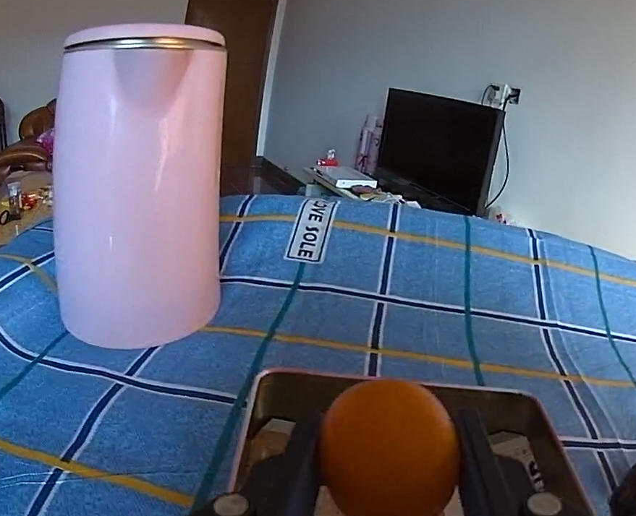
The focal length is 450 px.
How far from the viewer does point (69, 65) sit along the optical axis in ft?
0.757

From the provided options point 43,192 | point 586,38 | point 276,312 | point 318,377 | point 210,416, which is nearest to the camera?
point 318,377

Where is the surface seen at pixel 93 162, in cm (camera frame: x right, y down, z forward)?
(-14.2, -6.2, 24.8)

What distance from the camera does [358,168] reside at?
2.532 m

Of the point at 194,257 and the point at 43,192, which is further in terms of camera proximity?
the point at 43,192

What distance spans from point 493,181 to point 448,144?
0.799ft

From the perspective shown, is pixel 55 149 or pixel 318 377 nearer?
pixel 318 377

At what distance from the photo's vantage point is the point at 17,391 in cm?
22.7

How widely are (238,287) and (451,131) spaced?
5.145 ft

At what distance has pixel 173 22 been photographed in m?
3.545

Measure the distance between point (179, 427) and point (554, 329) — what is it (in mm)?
330

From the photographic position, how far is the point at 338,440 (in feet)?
0.309

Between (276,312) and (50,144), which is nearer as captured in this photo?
(276,312)

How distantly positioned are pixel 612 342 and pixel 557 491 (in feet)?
0.857

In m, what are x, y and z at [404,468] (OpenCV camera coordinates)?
(0.018, 0.046, 0.087)

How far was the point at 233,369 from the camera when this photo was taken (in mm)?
281

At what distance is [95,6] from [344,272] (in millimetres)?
4122

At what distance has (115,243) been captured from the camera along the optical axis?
270mm

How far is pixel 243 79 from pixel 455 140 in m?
3.025

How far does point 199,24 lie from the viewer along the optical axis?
369.3 cm

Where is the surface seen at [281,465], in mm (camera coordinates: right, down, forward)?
(-9, 45, 90)

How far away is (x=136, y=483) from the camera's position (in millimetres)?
182

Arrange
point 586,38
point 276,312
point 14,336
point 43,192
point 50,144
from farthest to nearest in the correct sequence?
point 50,144
point 43,192
point 586,38
point 276,312
point 14,336
